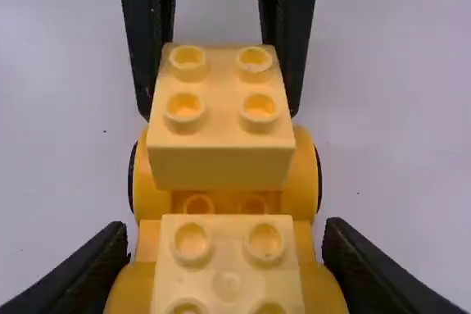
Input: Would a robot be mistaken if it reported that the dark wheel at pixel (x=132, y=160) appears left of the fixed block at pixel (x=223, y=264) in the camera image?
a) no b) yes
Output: a
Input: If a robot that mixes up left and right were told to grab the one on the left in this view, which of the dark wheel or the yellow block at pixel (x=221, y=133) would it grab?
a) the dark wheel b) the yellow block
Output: b
